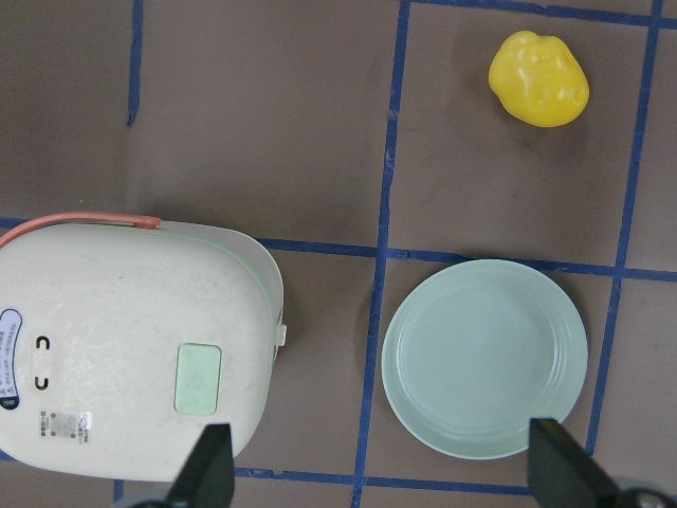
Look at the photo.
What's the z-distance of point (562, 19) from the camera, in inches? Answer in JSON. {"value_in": 18.1}
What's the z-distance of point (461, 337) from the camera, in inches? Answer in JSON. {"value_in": 19.1}
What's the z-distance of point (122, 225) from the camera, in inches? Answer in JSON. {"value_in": 13.1}
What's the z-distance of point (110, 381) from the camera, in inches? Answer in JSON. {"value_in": 11.7}
